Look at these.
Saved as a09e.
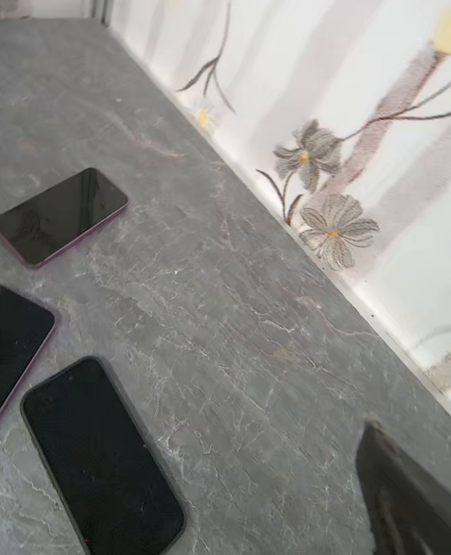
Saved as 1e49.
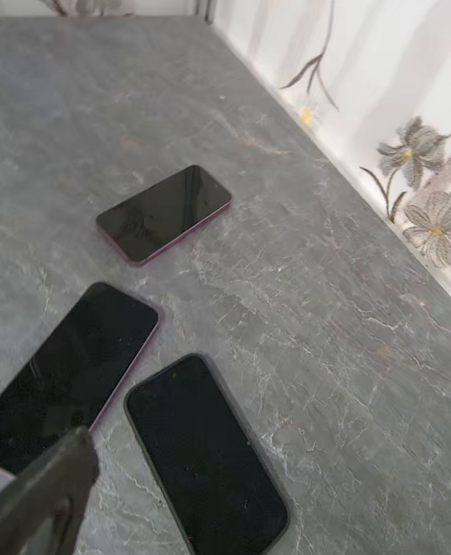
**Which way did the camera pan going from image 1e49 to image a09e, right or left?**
right

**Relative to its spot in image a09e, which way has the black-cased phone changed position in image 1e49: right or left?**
right

